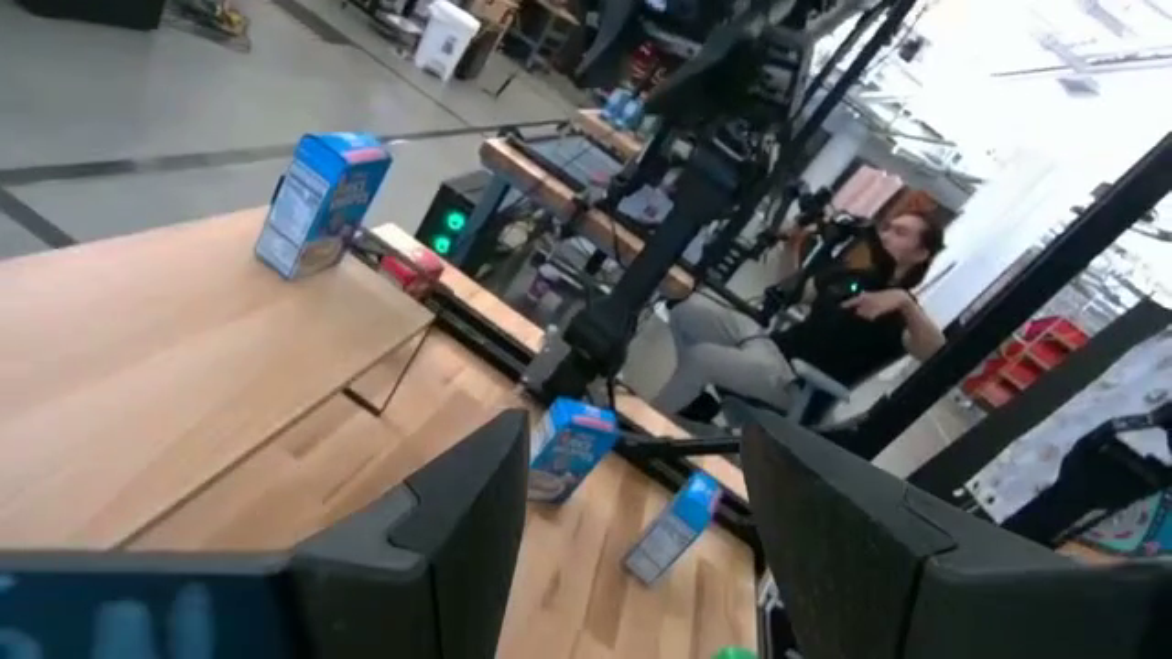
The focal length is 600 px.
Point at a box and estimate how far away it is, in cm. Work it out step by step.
Position in the image: (326, 185)
Edge pixels: (284, 274), (354, 134)
Apparent size = sqrt((354 - 284)**2 + (274 - 134)**2) = 157 px
Actual size ~ 13.2 cm
Distance from the camera = focal length * actual size / apparent size = 600 * 13.2 / 157 = 50.4 cm
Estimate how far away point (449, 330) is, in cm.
86.2
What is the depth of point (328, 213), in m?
0.483
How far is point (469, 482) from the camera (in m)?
0.075
